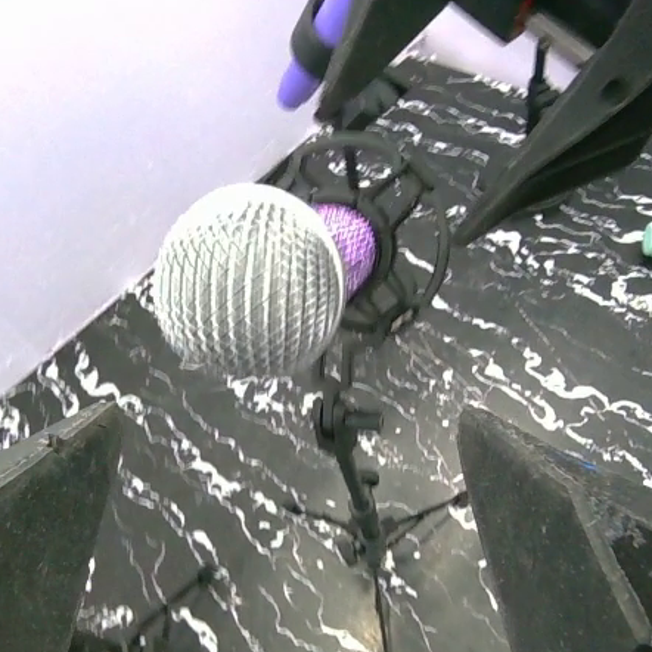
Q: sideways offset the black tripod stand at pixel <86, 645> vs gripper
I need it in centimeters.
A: 14.0 left
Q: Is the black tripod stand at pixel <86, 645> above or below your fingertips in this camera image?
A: below
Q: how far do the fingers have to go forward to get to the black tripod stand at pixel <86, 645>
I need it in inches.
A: 0.5
